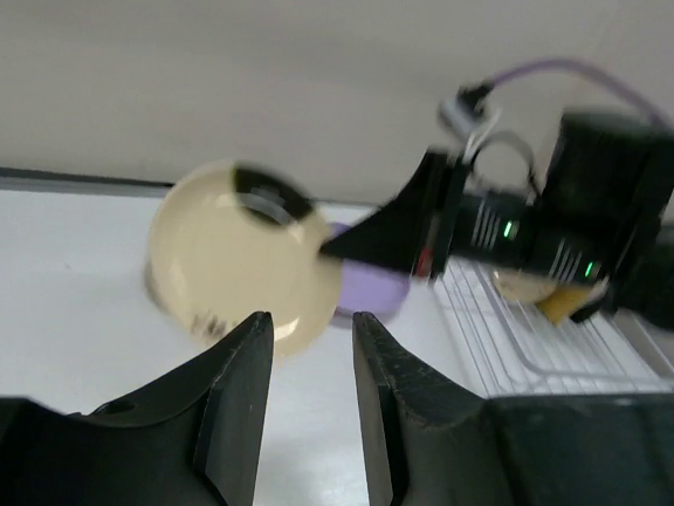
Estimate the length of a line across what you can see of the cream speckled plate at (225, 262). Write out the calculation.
Actual span: about 14.7 cm
Opposite edges: (167, 194), (320, 332)
Apparent span = sqrt((320 - 167)^2 + (332 - 194)^2) = 206 px
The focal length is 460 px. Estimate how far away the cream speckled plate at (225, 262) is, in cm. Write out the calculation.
Depth = focal length * actual span / apparent span = 460 * 14.7 / 206 = 32.8 cm
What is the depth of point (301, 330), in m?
0.341
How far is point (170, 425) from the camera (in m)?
0.060
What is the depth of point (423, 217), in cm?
33.2
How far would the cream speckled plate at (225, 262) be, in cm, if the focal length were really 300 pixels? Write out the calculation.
Depth = focal length * actual span / apparent span = 300 * 14.7 / 206 = 21.4 cm
